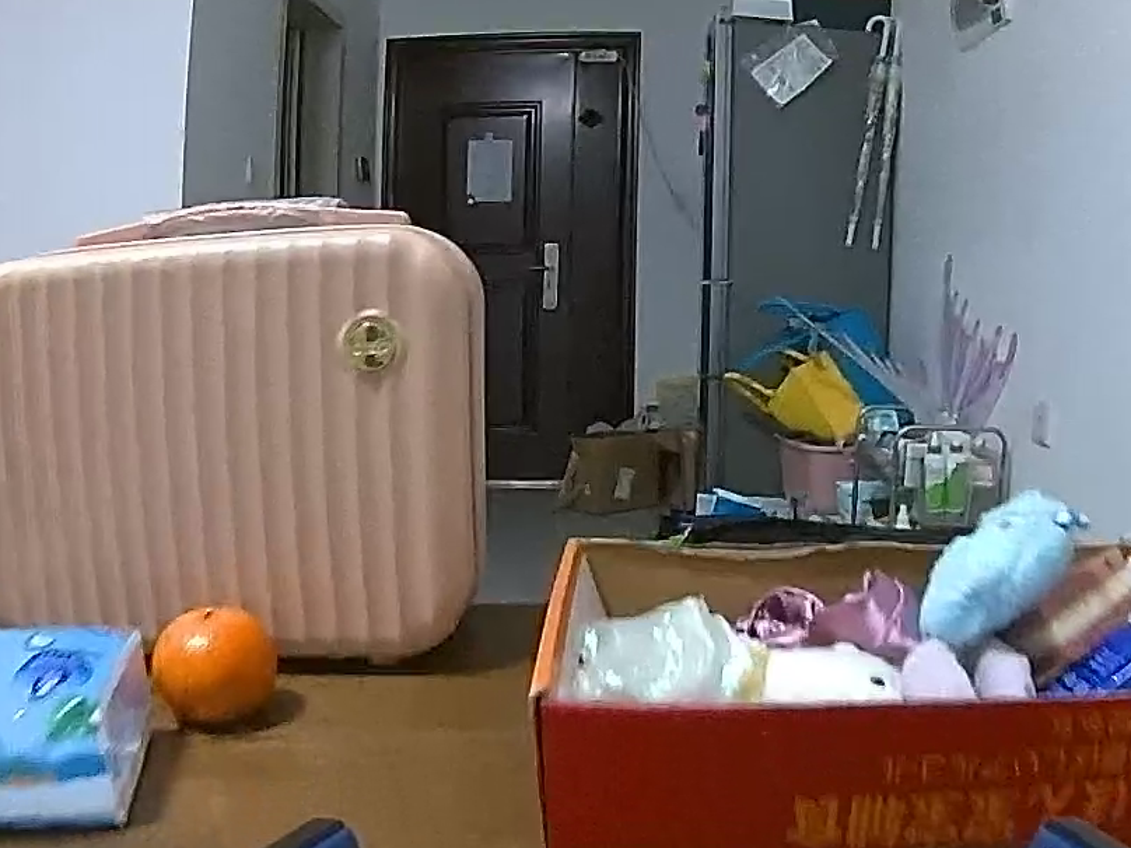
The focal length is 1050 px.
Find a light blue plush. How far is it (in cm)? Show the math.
Location: (994, 573)
Edge pixels: (922, 634), (1070, 507)
Size in the image = √((1070 − 922)² + (634 − 507)²) = 195 px
Physical size ≈ 8.7 cm
Distance from the camera = focal length × physical size / size in the image = 1050 × 8.7 / 195 = 46.8 cm
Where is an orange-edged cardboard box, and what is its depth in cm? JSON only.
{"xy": [738, 787], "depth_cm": 35.3}
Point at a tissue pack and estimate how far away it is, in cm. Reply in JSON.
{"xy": [30, 724], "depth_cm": 34.9}
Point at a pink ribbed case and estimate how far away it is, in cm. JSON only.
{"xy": [224, 402], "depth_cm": 49.5}
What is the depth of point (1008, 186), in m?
2.074
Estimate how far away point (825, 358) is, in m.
2.736
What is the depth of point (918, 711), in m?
0.347
